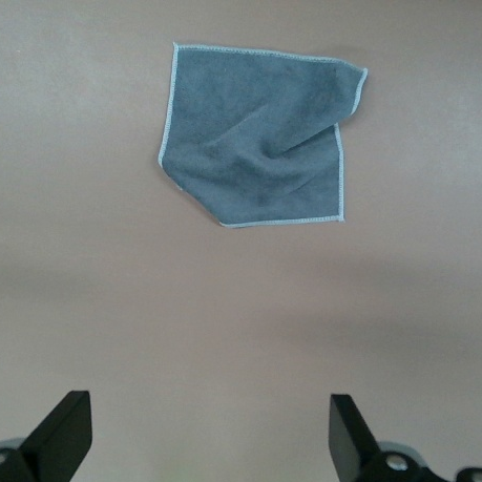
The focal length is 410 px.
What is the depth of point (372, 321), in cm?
57.6
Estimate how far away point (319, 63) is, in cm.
49.6
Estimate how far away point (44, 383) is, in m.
0.60
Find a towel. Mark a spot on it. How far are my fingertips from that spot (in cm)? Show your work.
Where the fingertips would meet: pixel (214, 401), depth ≈ 16.4 cm
Towel: pixel (251, 144), depth ≈ 51.6 cm
Forward = object depth - fingertip depth = 51.6 - 16.4 = 35.2 cm
Right of the fingertips ≈ 2.4 cm
Down from the fingertips ≈ -19.9 cm
Distance = √(forward² + right² + down²) = √(35.2² + 2.4² + (-19.9)²) = 40.5 cm
